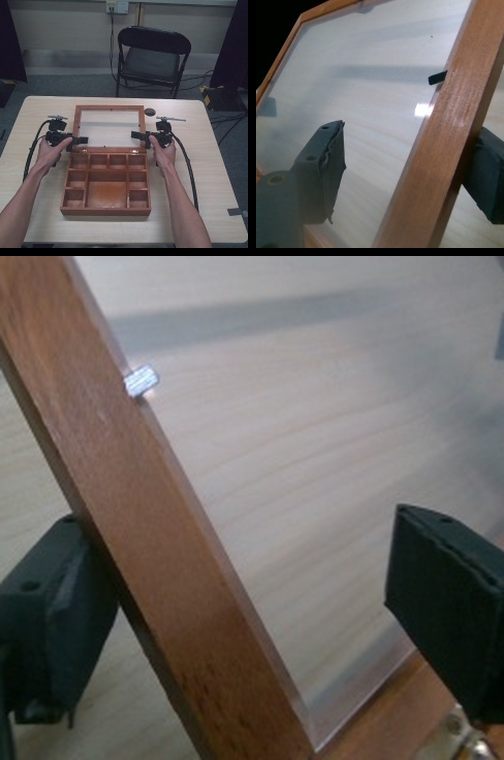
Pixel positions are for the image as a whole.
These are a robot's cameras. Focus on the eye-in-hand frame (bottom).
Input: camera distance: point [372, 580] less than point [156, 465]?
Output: No.
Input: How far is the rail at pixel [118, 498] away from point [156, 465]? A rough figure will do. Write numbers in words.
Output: One centimetre.
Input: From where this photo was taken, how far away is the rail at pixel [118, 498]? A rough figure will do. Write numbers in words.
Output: Eight centimetres.
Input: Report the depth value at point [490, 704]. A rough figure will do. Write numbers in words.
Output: Seven centimetres.
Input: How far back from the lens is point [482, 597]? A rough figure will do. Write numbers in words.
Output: Seven centimetres.
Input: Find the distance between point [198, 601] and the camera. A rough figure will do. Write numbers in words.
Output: Eight centimetres.
